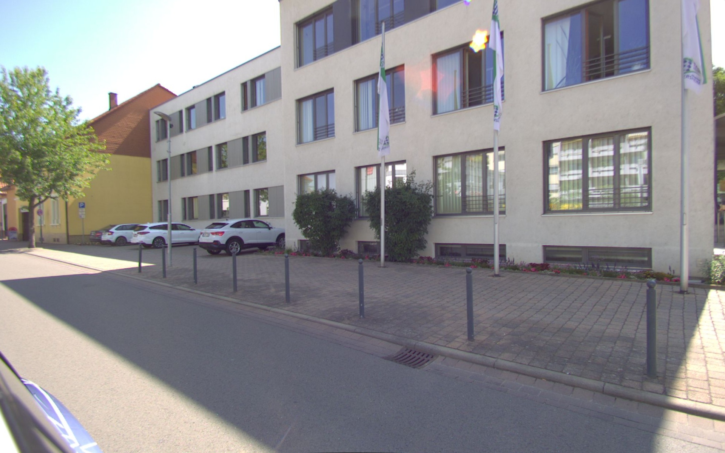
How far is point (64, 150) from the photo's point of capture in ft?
82.2

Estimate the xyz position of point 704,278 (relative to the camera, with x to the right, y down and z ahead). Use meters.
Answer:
(7.22, 1.08, 7.83)

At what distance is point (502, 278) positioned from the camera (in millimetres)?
8582

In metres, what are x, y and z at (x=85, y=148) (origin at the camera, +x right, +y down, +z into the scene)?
(-17.06, -4.69, 23.67)

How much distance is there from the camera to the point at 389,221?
11307 mm

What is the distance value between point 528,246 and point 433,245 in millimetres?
2957

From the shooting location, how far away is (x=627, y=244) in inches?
357

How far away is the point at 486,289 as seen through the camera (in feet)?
25.1

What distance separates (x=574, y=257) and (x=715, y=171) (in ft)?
11.7

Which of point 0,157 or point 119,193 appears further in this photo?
point 119,193

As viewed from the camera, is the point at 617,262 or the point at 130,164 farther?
the point at 130,164

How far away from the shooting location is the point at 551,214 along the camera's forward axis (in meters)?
10.1

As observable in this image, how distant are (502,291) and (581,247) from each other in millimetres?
3829

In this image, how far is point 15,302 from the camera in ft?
24.8

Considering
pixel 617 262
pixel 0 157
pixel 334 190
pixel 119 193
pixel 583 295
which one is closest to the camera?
pixel 583 295

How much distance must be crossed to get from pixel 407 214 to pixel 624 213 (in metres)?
5.42

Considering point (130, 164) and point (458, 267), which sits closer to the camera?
point (458, 267)

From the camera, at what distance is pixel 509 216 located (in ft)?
35.4

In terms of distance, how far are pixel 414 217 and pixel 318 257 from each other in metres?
4.43

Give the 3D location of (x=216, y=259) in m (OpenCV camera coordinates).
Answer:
(-5.80, 1.38, 15.57)

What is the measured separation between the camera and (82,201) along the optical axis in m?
28.7

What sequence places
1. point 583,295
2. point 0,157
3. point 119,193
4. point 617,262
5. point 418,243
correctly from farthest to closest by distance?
point 119,193
point 0,157
point 418,243
point 617,262
point 583,295

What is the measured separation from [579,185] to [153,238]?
21.2 meters
